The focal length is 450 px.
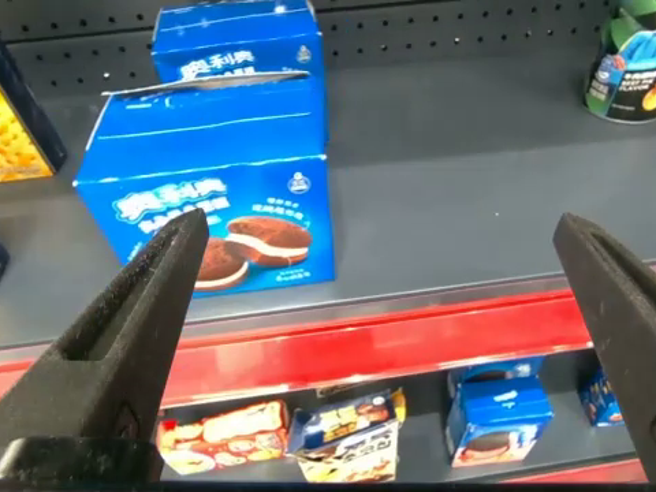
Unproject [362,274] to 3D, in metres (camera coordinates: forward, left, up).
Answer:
(0.265, -0.021, -0.017)

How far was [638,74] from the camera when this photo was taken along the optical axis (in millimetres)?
325

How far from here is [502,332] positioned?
0.267 meters

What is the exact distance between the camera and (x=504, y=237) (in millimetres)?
278

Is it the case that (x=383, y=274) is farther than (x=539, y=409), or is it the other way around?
(x=539, y=409)

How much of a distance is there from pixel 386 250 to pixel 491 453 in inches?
15.84

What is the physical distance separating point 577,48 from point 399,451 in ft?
1.695

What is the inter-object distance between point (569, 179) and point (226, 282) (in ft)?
0.802

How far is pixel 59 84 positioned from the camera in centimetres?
43.8

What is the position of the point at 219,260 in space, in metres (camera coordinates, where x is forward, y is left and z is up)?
(0.245, 0.059, -0.008)

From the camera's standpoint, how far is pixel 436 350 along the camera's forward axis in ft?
0.896

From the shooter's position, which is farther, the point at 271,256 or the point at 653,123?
the point at 653,123

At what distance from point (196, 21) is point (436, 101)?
0.658 ft

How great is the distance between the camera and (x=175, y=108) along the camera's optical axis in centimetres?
24.0

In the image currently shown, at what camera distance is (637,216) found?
285 mm

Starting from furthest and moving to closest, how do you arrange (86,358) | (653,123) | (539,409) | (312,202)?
1. (539,409)
2. (653,123)
3. (312,202)
4. (86,358)

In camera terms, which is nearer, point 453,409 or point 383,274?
point 383,274

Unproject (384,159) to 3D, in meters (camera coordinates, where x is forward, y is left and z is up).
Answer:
(0.335, -0.043, 0.065)

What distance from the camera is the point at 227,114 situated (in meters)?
0.234

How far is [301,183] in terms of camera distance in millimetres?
215

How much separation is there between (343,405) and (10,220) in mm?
385

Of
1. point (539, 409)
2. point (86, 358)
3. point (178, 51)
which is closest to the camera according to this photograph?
point (86, 358)

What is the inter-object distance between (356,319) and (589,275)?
0.537 feet
